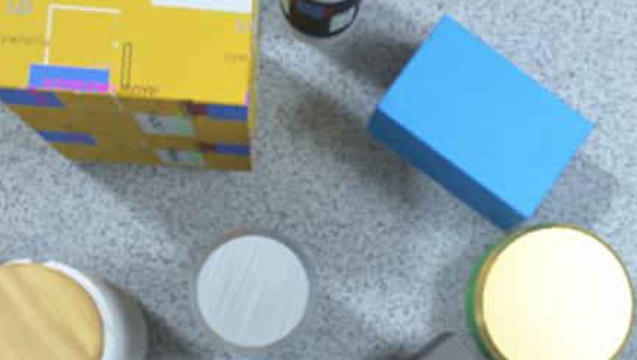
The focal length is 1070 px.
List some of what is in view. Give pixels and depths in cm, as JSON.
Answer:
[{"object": "jar", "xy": [41, 340], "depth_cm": 41.4}, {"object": "box", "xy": [478, 125], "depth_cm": 52.6}]

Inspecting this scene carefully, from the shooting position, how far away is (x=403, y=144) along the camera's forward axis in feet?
1.820

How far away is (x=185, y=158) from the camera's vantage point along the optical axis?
547mm

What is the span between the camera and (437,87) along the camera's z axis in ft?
1.732

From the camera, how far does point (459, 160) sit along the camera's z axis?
523 millimetres

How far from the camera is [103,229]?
22.44 inches

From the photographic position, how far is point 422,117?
1.724ft

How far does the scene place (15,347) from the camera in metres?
0.413

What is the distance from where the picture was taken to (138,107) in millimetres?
428
